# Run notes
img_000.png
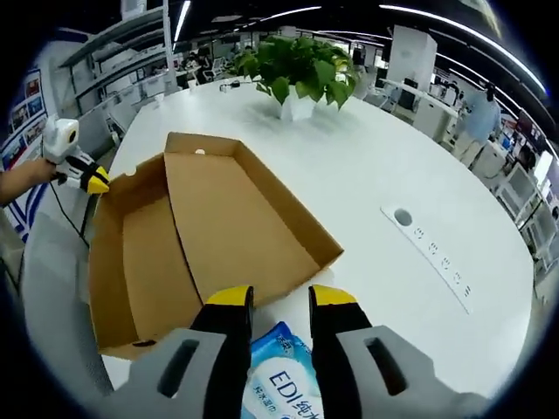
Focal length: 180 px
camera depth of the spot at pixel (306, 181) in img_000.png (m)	0.4
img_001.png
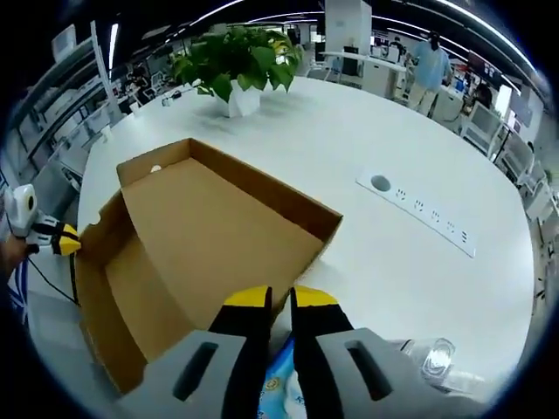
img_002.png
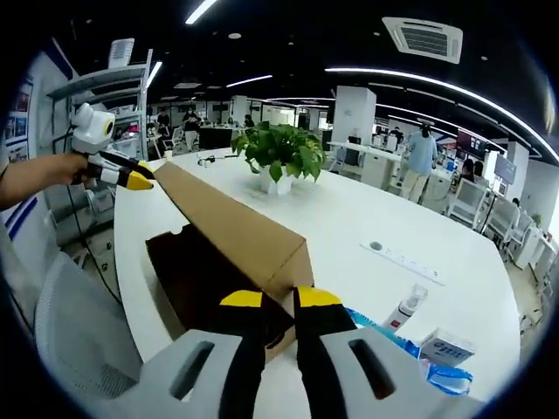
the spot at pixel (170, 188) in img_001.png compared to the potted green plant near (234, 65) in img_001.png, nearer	spot at pixel (170, 188) in img_001.png
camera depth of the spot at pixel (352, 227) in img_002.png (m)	0.6
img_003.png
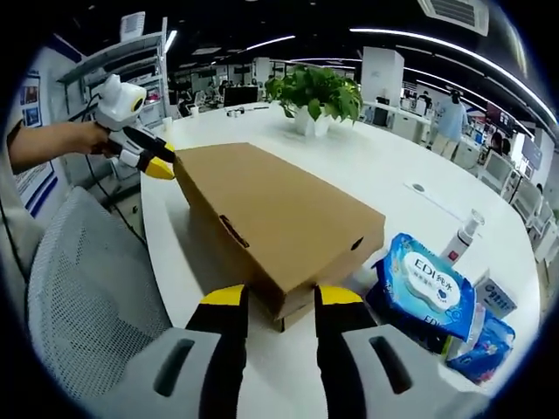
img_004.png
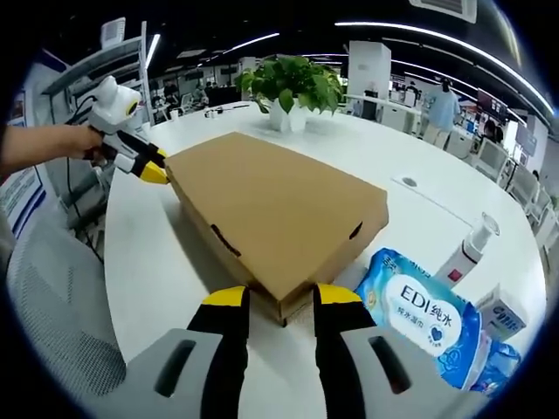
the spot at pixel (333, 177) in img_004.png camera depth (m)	0.2
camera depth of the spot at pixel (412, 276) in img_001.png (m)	0.2
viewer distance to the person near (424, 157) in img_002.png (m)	1.9
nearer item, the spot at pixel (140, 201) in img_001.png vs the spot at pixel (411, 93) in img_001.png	spot at pixel (140, 201) in img_001.png
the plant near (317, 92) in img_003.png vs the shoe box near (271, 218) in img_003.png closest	shoe box
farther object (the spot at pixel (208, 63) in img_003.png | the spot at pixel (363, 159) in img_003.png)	spot at pixel (208, 63) in img_003.png
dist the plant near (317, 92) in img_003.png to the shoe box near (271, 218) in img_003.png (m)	0.6
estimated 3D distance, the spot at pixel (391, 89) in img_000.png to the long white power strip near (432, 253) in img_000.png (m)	4.3
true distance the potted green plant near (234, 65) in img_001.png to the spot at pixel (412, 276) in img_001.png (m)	0.6
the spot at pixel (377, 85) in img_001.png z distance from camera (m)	2.0
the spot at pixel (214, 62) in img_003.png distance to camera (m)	4.7
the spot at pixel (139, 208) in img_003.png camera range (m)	1.6
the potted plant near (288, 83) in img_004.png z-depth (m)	0.5
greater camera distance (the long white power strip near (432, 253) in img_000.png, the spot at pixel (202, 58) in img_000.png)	spot at pixel (202, 58) in img_000.png
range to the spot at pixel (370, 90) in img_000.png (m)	2.0
